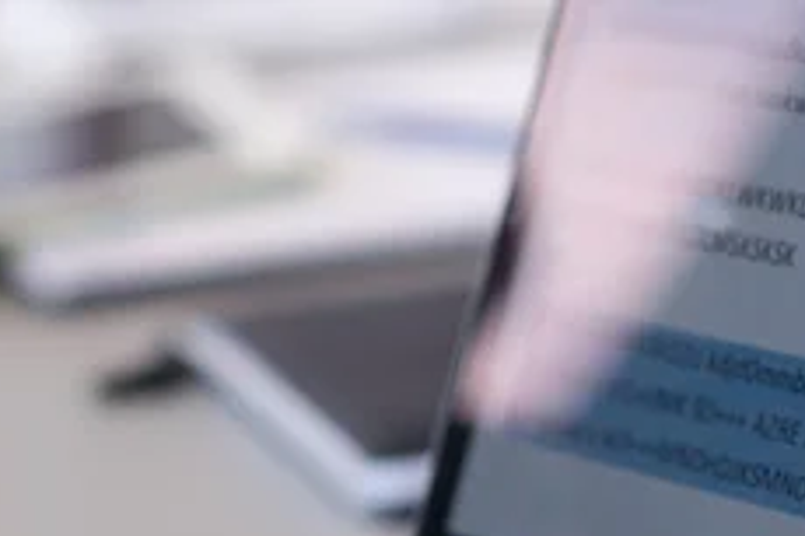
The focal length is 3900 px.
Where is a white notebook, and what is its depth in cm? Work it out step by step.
Location: (358, 194)
Endpoints: (29, 299), (526, 103)
Apparent size = √((526 − 29)² + (299 − 103)²) = 534 px
Actual size ≈ 21.3 cm
Depth = focal length × actual size ÷ apparent size = 3900 × 21.3 ÷ 534 = 155.6 cm
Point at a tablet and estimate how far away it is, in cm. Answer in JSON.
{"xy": [82, 169], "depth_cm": 155.2}
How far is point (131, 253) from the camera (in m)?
1.47
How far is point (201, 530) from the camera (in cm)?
119.8
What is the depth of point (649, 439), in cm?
100.3
